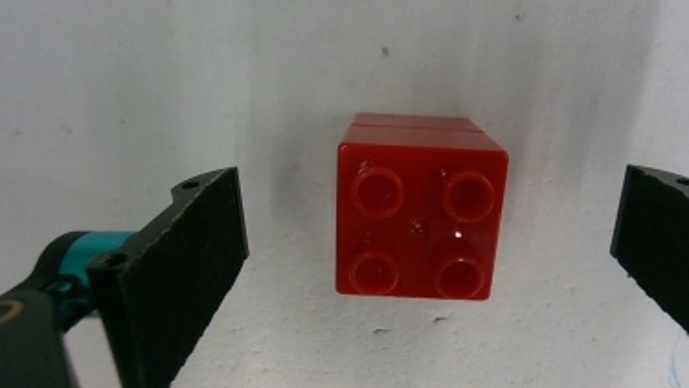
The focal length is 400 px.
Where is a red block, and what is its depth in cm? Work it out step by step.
Pixel: (419, 214)
Opposite edges: (336, 202), (503, 211)
Apparent span = √((503 - 336)² + (211 - 202)²) = 167 px
Actual span ≈ 3.1 cm
Distance = focal length · actual span / apparent span = 400 · 3.1 / 167 = 7.4 cm
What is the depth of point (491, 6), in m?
0.10
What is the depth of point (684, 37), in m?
0.10
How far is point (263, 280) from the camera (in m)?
0.12
